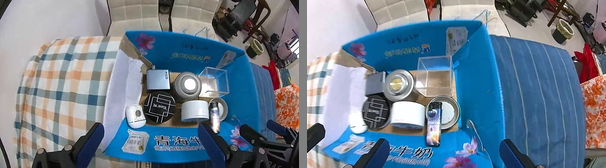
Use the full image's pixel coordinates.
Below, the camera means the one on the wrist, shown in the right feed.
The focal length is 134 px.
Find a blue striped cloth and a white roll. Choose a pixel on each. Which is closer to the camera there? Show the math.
Blue striped cloth: pixel (535, 95), depth ≈ 27.5 cm
White roll: pixel (407, 114), depth ≈ 23.2 cm
Compare the depths: 23.2 < 27.5
Closer to the camera: white roll
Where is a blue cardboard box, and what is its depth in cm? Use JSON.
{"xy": [477, 76], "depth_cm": 22.7}
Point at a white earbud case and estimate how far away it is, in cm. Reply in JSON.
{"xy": [357, 122], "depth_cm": 27.5}
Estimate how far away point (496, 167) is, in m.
0.157
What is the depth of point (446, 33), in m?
0.235
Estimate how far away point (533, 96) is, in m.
0.275
